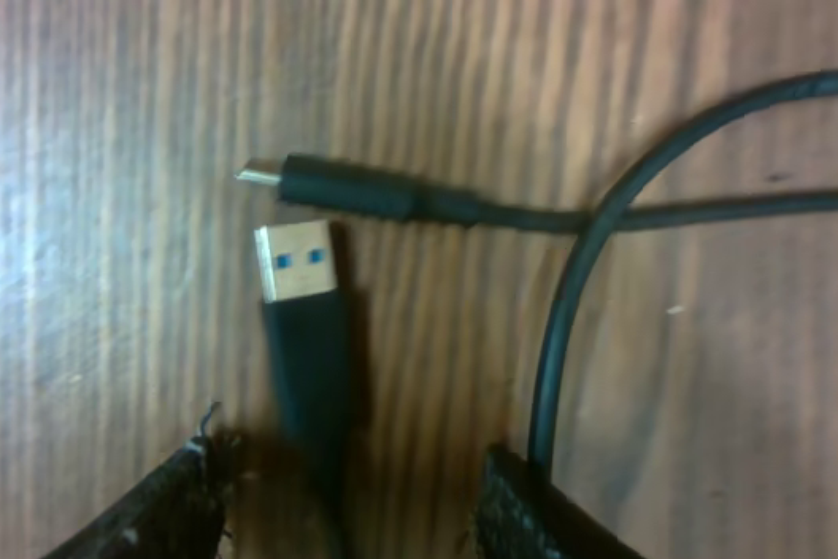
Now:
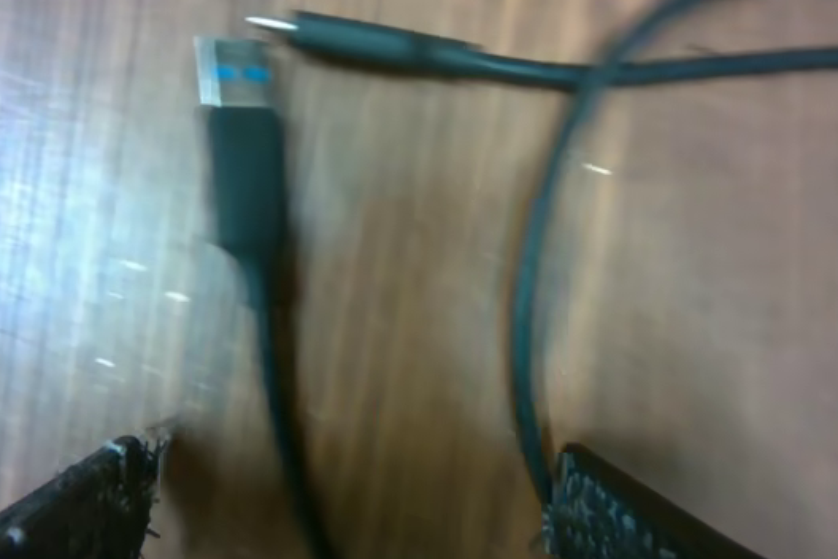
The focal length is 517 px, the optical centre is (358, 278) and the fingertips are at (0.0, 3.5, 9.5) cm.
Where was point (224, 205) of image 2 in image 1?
[295, 402]
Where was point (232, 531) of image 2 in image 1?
out of view
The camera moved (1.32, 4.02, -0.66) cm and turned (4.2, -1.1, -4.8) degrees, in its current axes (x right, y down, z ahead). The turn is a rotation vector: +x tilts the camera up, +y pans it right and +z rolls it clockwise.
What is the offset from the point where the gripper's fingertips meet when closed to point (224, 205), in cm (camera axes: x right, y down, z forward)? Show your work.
Same point in image 1: (295, 402)
Lens distortion: small
With the camera's turn undone = (295, 402) rotated by (-4.2, 1.1, 4.8) degrees = (292, 437)
Shift in y = 437 - 205 = 232 px
Pixels from centre = 437 - 278 = 159 px
Depth = (focal length * move down - pixels from centre * move ahead) / shift = (517 * 4.02 - 159 * (-0.66)) / 232 = (2078.34 - (-104.94)) / 232 = 2183.28 / 232 = 9.4 cm
Right of the camera = (x - centre x) * depth / focal length = (224 - 358) * 9.4 / 517 = -2.4 cm
Down from the camera = (y - centre y) * depth / focal length = (205 - 278) * 9.4 / 517 = -1.3 cm
Offset = (right, down, depth) - fingertips = (-2.4, -1.3, 9.4) - (0.0, 3.5, 9.5) = (-2.4, -4.8, -0.1) cm
Would closing now pinch that exact spot? no
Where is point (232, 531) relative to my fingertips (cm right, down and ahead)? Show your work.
Same point in image 1: out of view, so can't triangulate
Depth ≈ 10.5 cm
Right of the camera = (x - centre x) * depth / focal length = (232 - 358) * 10.5 / 517 = -2.6 cm
Down from the camera = (y - centre y) * depth / focal length = (531 - 278) * 10.5 / 517 = 5.1 cm
Offset = (right, down, depth) - fingertips = (-2.6, 5.1, 10.5) - (0.0, 3.5, 9.5) = (-2.6, 1.6, 1.0) cm
Would closing now pinch that exact spot? no
